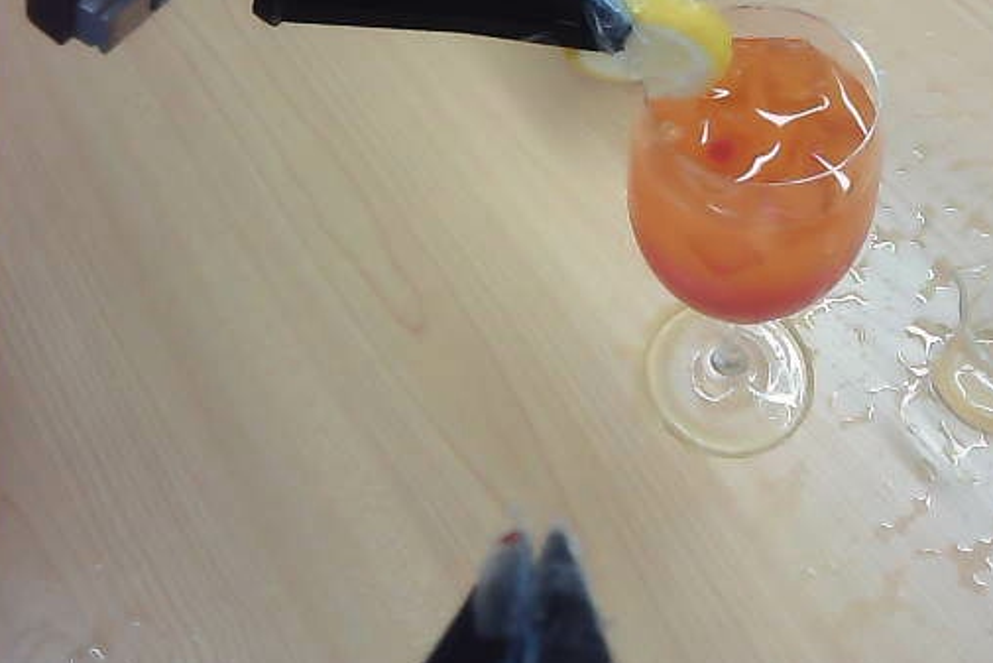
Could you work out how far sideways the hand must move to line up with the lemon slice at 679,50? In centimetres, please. 2.0 centimetres right.
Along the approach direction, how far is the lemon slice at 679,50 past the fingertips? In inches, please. 5.9 inches forward.
